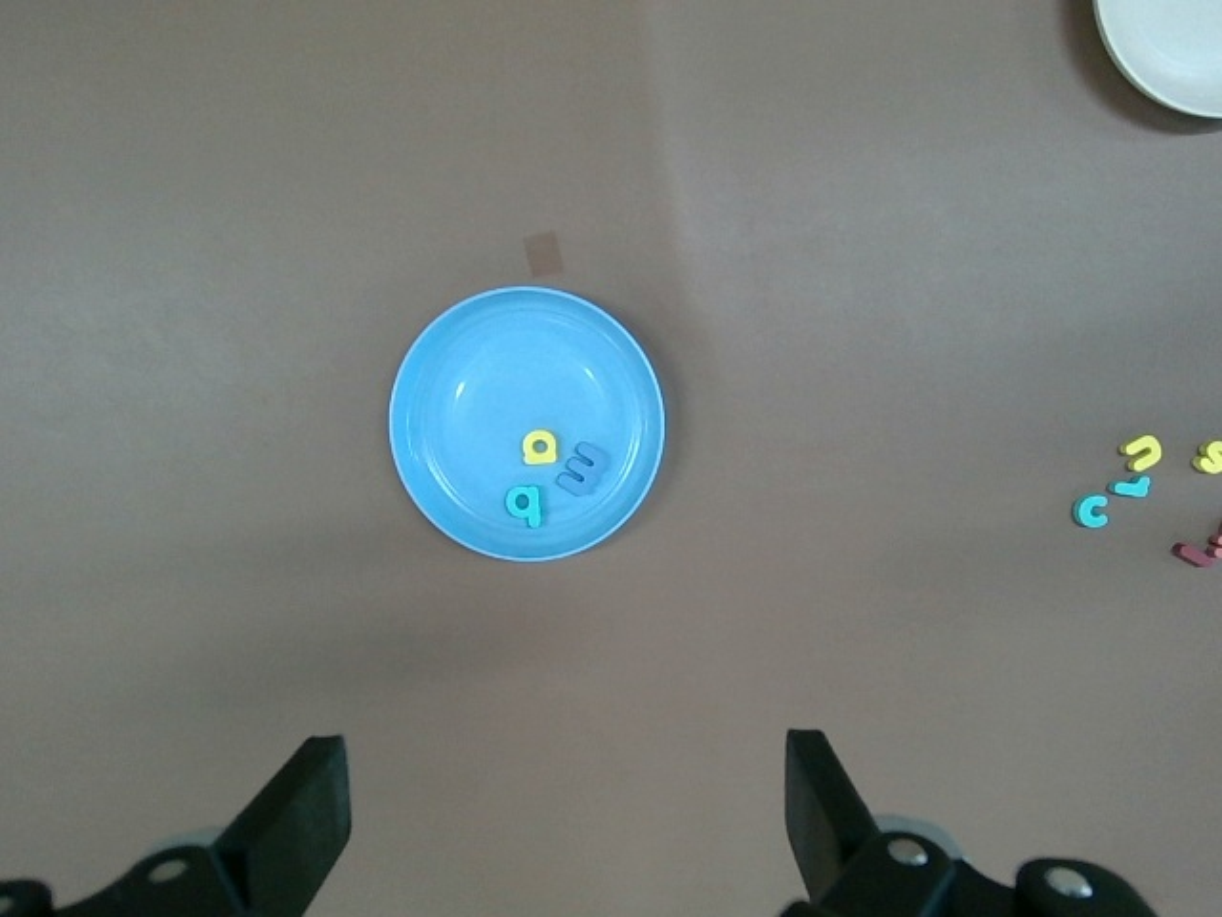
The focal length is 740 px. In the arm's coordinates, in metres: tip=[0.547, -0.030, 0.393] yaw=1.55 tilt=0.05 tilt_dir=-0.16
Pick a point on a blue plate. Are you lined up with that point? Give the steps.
Blue plate: at (480, 373)
Going straight down, the gripper lands at: (607, 478)
Offset right in the picture ~ -0.092 m
Offset up in the picture ~ 0.079 m
Picture right, in the arm's axes = (cos(yaw), sin(yaw)) = (cos(1.55), sin(1.55)) = (0.021, 1.000)
Picture up, in the arm's axes = (-sin(yaw), cos(yaw)) = (-1.000, 0.021)
Move = offset right * picture right + offset up * picture up = -0.092 * (0.021, 1.000) + 0.079 * (-1.000, 0.021) = (-0.081, -0.090) m
Target = tip + move = (0.547, -0.030) + (-0.081, -0.090) = (0.466, -0.120) m
Distance to move = sqrt((-0.081)**2 + (-0.090)**2) = 0.121 m
Lined up (within 0.02 m)? 0.121 >= 0.02, so no
